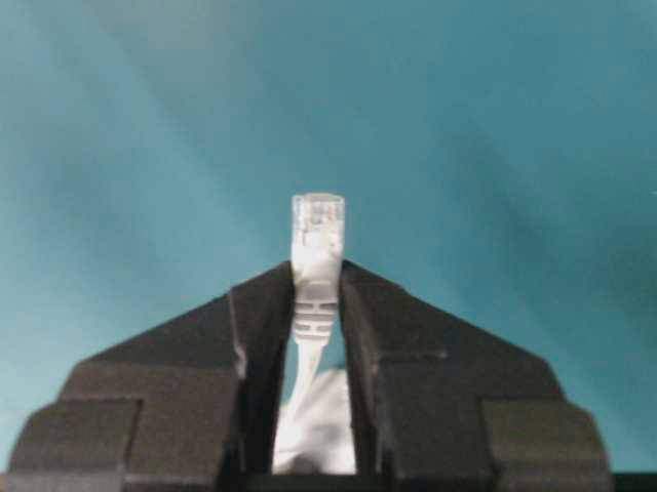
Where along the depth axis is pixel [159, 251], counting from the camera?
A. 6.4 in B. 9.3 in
B
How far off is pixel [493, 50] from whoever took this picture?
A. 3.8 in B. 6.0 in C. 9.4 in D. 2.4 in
C
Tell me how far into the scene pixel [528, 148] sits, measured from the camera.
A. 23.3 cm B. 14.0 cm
A
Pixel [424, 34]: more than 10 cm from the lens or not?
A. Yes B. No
A
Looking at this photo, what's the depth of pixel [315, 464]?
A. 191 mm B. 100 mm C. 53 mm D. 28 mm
A
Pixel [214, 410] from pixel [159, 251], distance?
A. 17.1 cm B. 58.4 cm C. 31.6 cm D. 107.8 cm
A
